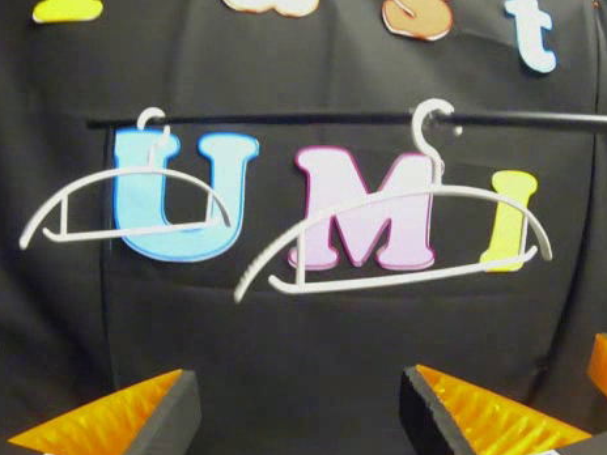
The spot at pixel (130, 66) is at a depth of 81.3 centimetres.
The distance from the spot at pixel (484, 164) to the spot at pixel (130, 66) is 89.3 centimetres.
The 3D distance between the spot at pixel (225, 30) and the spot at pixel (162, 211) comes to 48.9 centimetres.
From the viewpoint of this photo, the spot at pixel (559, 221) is 103.9 centimetres away.
